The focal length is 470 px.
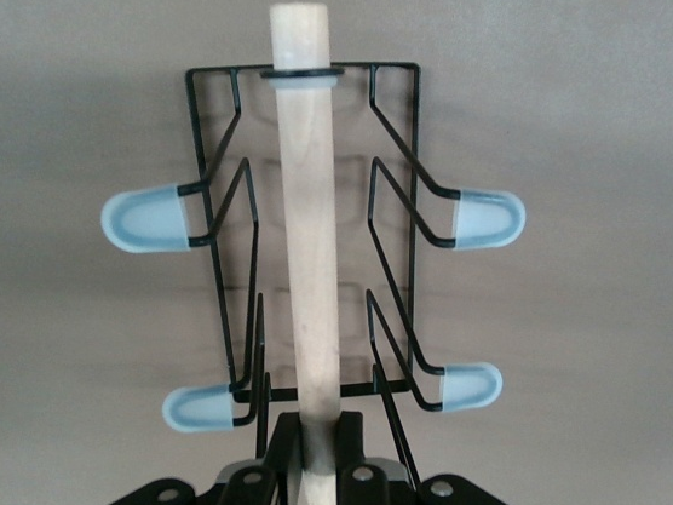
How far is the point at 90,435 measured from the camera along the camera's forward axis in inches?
13.93

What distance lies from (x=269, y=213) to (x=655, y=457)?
15.69 inches

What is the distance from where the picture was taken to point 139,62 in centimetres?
26.0

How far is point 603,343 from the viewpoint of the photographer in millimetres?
351

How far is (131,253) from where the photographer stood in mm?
302

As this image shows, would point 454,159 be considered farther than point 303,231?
Yes

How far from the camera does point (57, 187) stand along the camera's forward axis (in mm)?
283

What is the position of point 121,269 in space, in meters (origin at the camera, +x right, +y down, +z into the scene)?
(-0.138, 0.011, 0.305)

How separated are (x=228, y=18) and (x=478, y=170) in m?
0.170

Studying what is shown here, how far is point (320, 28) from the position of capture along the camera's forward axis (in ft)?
0.351

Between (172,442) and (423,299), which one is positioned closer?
(423,299)

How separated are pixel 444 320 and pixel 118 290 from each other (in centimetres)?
22.4

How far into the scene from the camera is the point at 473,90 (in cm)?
27.6

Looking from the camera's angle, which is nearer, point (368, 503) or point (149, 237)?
point (368, 503)

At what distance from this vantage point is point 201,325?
32.4cm

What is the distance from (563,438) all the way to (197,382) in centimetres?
30.3

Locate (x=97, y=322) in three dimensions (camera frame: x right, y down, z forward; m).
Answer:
(-0.161, 0.048, 0.319)

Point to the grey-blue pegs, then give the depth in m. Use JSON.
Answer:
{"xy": [147, 221], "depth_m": 0.143}
